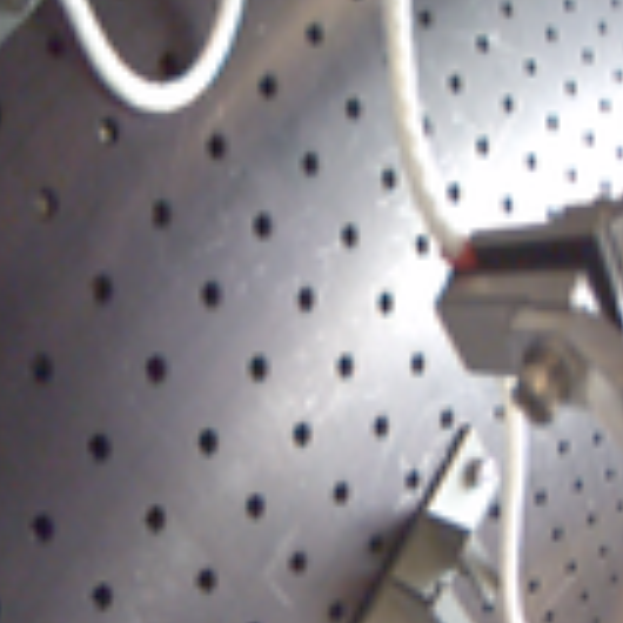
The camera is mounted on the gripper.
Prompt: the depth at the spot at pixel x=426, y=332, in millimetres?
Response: 242 millimetres from the camera.

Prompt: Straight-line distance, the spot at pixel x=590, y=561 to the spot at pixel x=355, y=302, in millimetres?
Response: 208 millimetres

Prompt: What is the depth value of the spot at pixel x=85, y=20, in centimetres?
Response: The depth is 15.9 centimetres.

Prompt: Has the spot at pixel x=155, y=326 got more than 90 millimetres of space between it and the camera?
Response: Yep

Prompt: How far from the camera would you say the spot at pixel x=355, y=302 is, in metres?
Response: 0.222 metres or so.

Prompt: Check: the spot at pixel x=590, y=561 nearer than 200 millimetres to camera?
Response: Nope

